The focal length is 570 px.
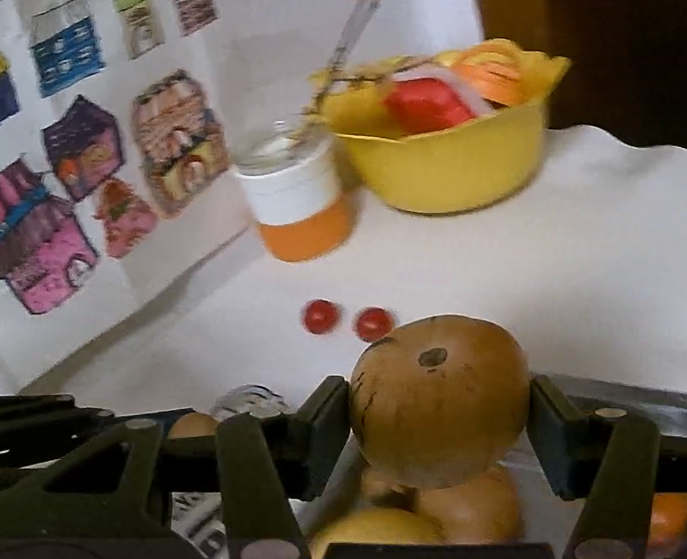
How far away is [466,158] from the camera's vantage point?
1.360 ft

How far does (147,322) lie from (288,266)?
0.434 feet

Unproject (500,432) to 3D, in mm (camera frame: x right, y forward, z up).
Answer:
(36, 126, -36)

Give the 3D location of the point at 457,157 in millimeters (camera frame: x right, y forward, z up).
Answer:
(84, 414, 91)

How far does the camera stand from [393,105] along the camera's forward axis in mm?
476

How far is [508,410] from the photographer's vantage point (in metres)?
0.126

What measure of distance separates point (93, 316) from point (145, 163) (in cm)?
12.5

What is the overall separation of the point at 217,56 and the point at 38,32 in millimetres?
157

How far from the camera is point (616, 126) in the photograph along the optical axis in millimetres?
638

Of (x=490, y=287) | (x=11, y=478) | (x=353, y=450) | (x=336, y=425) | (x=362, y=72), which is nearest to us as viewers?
(x=336, y=425)

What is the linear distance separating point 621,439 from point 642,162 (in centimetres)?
45.9

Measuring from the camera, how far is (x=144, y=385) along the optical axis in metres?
0.421

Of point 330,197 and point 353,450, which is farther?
point 330,197

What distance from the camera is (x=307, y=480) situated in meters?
0.104

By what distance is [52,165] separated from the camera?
366 millimetres

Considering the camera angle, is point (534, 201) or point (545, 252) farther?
point (534, 201)

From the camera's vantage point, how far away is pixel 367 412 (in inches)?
5.18

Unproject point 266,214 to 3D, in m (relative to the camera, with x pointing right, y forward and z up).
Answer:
(-0.064, 0.462, 0.052)

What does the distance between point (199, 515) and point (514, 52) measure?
46.3cm

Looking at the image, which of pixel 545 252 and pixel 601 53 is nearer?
pixel 545 252

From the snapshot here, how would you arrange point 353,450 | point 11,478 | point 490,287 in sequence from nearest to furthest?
point 11,478
point 353,450
point 490,287

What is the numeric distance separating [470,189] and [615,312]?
0.159m

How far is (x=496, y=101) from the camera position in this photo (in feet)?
1.488
